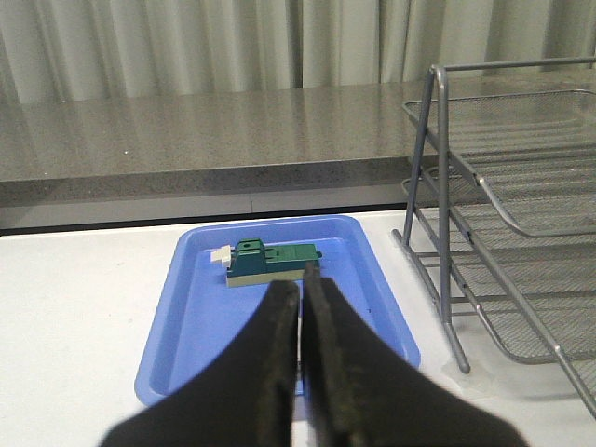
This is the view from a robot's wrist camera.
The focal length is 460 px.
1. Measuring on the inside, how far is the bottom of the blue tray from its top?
approx. 3 centimeters
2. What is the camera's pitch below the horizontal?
approx. 28°
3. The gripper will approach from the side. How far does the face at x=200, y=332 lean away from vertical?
approx. 88°
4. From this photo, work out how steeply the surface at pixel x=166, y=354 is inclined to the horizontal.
approx. 64°
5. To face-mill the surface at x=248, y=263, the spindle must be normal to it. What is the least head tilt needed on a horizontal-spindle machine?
approx. 3°
